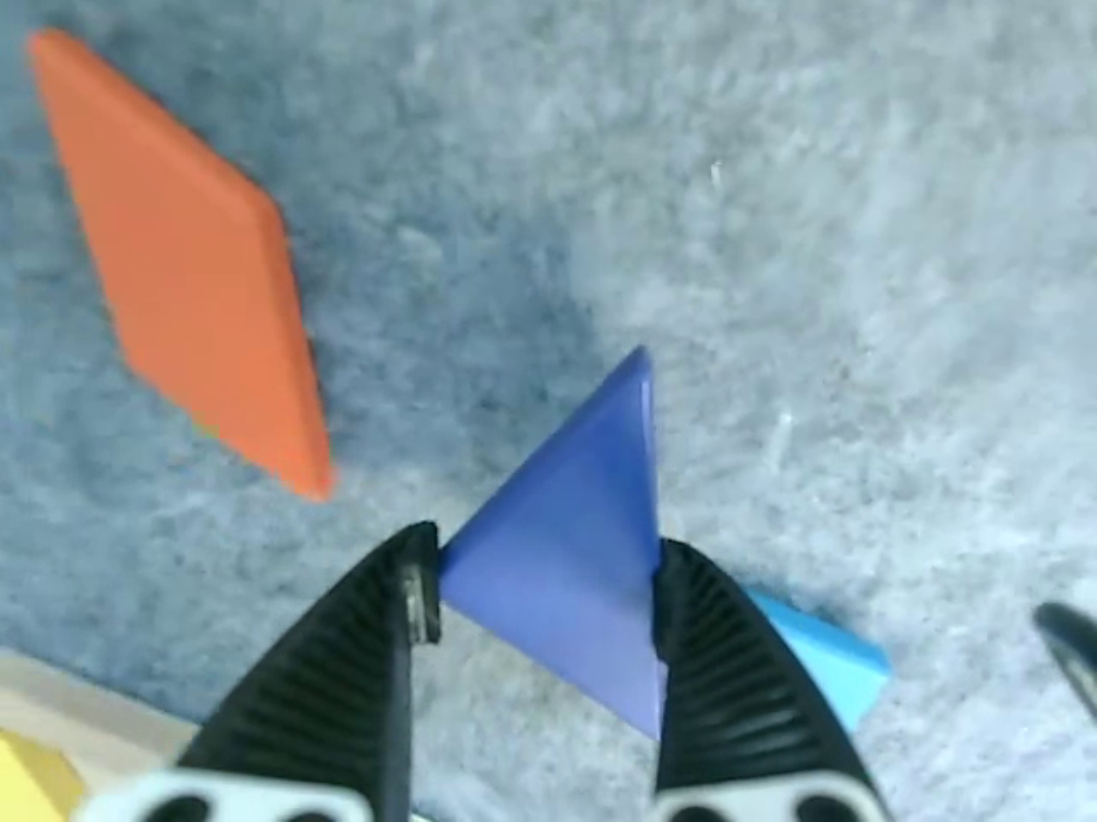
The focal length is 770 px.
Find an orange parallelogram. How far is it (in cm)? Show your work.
Position in the image: (191, 259)
Edges: (104, 290), (285, 231)
Size in pixels = √((285 − 104)² + (290 − 231)²) = 190 px
Actual size ≈ 2.7 cm
Distance = focal length × actual size ÷ size in pixels = 770 × 2.7 ÷ 190 = 10.9 cm
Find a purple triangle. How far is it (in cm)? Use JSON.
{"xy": [573, 548], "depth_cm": 11.2}
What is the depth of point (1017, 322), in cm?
12.2
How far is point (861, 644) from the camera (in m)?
0.142
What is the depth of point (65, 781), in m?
0.161
